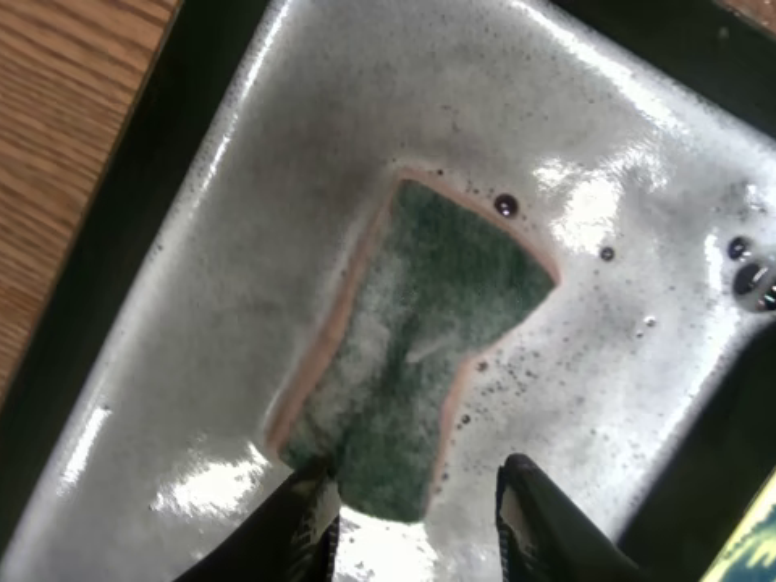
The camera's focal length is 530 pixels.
Compute the distance from the fingertips to the wet plate at [715, 183]. I need it in cm. Just the number. Answer: 12.7
